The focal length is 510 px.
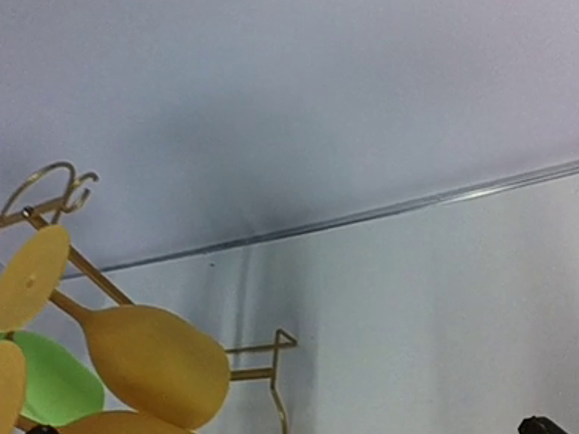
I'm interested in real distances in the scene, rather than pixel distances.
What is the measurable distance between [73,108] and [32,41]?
0.347 ft

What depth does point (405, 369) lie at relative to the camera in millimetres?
501

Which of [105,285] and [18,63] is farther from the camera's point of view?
[18,63]

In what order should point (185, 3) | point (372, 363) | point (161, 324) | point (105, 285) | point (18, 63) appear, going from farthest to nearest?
1. point (18, 63)
2. point (372, 363)
3. point (185, 3)
4. point (105, 285)
5. point (161, 324)

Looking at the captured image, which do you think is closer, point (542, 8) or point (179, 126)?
point (542, 8)

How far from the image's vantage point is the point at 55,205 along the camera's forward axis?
0.34 meters

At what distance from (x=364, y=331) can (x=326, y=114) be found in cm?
24.9

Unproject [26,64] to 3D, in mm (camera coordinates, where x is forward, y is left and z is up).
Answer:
(560, 327, 186)

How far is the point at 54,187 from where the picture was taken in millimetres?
722

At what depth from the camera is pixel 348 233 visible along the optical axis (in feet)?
2.16

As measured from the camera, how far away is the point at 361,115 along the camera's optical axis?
573 mm

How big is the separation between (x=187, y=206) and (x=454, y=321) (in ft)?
1.31

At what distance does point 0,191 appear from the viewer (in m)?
0.75

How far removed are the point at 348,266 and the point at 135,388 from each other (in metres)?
0.35

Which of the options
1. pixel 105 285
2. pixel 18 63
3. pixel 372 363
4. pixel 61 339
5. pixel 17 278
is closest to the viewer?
pixel 17 278

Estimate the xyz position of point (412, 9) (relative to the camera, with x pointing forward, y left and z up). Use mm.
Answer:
(468, -121, 204)

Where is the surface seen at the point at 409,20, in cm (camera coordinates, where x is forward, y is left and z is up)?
(47.7, -12.0, 19.6)

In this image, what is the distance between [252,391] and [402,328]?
18.4 cm

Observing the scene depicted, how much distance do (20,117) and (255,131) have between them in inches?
12.97

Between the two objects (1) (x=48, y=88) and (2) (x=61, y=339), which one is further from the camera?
(2) (x=61, y=339)

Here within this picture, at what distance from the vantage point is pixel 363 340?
0.55 m

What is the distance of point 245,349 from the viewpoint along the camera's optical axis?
0.61 meters

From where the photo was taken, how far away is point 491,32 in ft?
1.55
